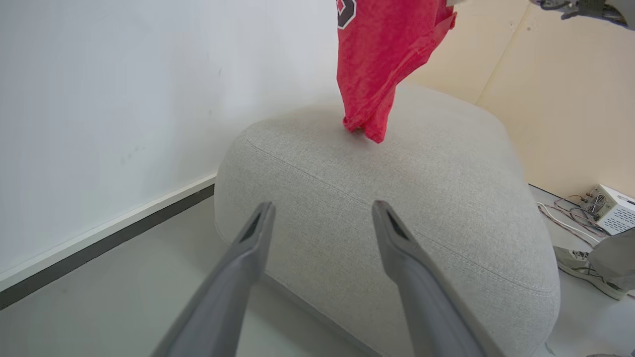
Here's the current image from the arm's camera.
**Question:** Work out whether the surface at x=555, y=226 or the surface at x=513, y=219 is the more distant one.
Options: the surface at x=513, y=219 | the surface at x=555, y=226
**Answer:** the surface at x=555, y=226

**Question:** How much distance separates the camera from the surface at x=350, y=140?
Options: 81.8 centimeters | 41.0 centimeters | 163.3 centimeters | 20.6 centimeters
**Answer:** 41.0 centimeters

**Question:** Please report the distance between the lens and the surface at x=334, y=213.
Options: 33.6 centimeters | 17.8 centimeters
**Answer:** 33.6 centimeters

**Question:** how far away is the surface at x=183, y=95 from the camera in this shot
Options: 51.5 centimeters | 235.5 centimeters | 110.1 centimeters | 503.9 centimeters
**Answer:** 51.5 centimeters

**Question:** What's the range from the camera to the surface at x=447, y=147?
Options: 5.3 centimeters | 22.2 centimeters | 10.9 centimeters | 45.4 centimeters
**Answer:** 45.4 centimeters

